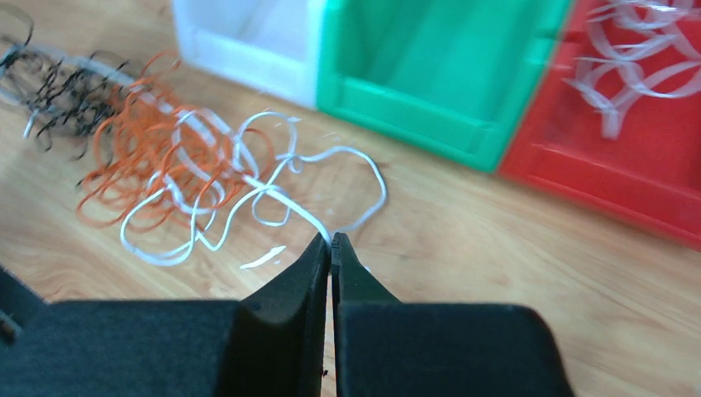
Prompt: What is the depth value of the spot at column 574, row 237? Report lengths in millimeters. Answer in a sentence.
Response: The spot at column 574, row 237 sits 216 millimeters from the camera.

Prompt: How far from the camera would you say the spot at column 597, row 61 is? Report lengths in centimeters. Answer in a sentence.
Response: In this image, the depth of the spot at column 597, row 61 is roughly 23.3 centimeters.

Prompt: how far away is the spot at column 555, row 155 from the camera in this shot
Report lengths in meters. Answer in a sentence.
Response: Measured from the camera, the spot at column 555, row 155 is 0.186 meters away.

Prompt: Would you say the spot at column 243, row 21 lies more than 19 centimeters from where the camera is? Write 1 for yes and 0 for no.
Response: 1

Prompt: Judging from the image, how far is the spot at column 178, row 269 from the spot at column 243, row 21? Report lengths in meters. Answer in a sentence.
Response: The Euclidean distance from the spot at column 178, row 269 to the spot at column 243, row 21 measures 0.209 meters.

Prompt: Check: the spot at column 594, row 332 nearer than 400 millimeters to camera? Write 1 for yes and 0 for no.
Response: 1

